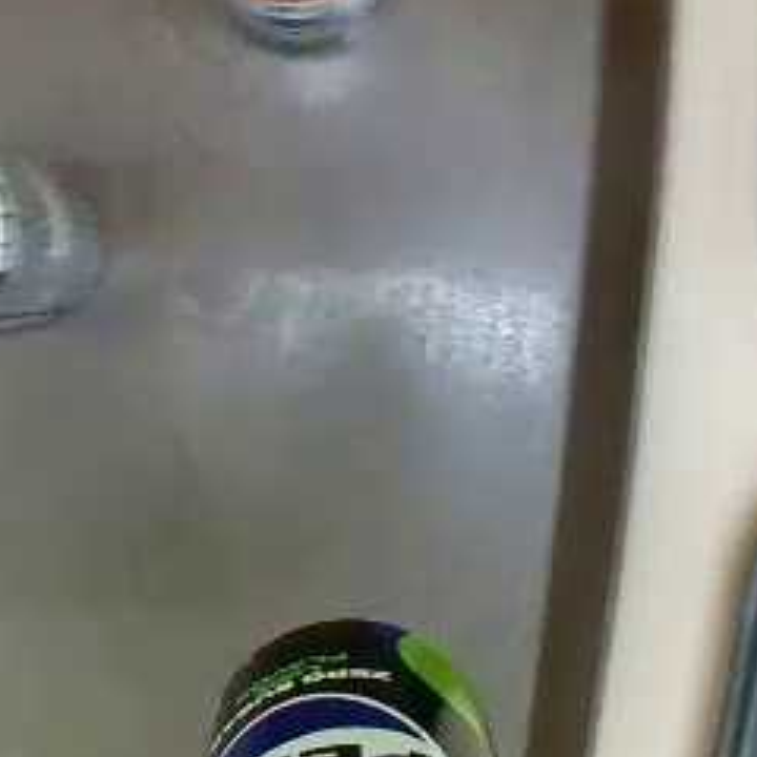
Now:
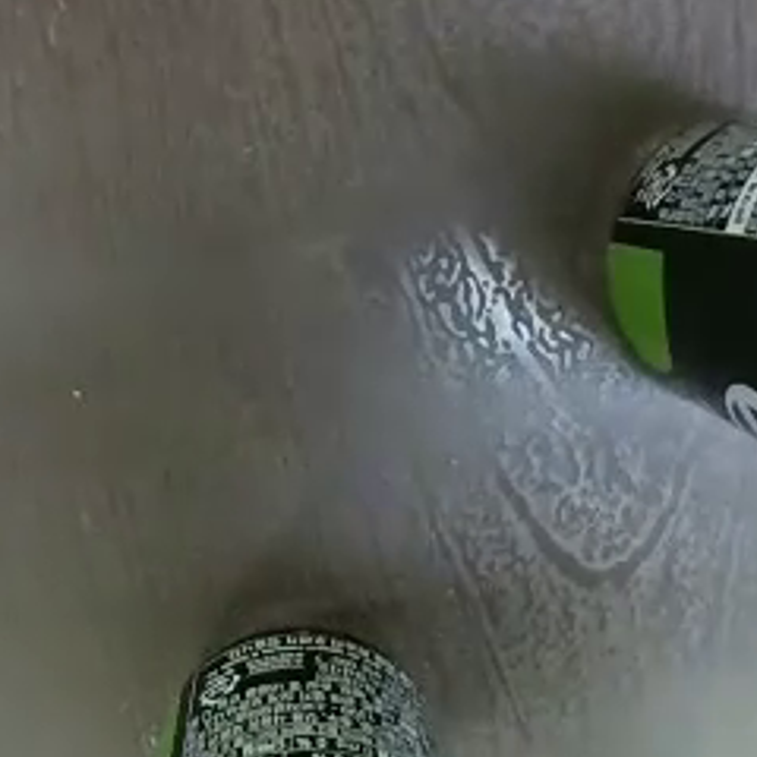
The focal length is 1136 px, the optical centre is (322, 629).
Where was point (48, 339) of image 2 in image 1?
out of view
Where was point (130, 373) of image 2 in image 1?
out of view
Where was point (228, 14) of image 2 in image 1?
out of view
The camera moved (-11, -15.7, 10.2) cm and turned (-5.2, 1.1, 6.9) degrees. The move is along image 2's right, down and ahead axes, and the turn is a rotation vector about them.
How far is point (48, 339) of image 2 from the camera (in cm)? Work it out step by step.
Same point in image 1: out of view, so can't triangulate
Depth ≈ 18.9 cm
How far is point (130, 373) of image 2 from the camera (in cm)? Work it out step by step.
Same point in image 1: out of view, so can't triangulate
Depth ≈ 19.2 cm
